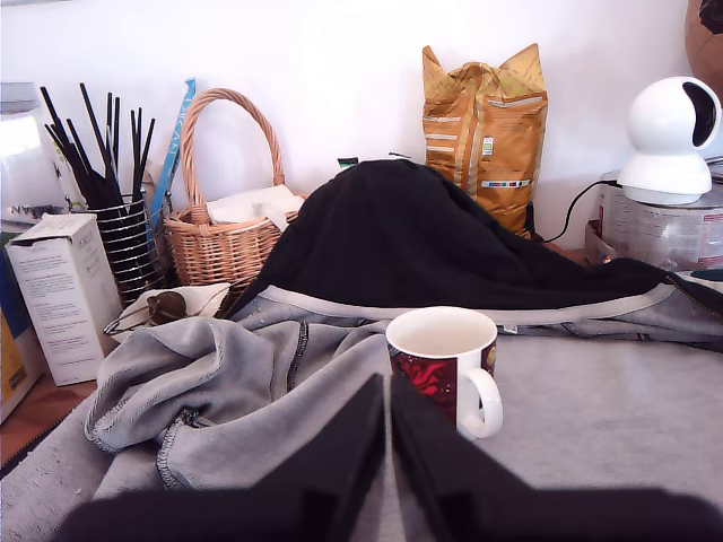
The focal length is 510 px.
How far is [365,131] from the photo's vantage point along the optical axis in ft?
2.302

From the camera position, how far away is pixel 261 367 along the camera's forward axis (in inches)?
17.83

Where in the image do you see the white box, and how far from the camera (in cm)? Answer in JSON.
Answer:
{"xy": [64, 293], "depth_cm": 48.9}

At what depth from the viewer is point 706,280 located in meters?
0.484

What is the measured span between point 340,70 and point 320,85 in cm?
3.3

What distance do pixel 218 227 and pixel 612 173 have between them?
0.499 m

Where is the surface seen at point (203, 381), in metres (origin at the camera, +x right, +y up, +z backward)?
(-0.125, -0.086, -0.395)

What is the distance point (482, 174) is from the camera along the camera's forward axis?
635mm

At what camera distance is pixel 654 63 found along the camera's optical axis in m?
0.655

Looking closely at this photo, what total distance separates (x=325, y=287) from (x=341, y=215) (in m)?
0.079

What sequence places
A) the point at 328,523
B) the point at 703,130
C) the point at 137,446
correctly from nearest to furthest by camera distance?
the point at 328,523 < the point at 137,446 < the point at 703,130

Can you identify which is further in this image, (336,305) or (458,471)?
(336,305)

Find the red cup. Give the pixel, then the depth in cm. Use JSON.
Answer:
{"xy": [442, 368], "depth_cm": 36.1}

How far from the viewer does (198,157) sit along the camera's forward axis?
73.2cm

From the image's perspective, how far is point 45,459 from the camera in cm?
34.6

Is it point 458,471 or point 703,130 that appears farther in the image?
point 703,130

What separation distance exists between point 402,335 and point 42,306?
0.347 m

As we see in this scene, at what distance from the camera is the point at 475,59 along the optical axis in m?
0.664

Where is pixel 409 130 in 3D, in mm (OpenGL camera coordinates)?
(60, 190, -698)
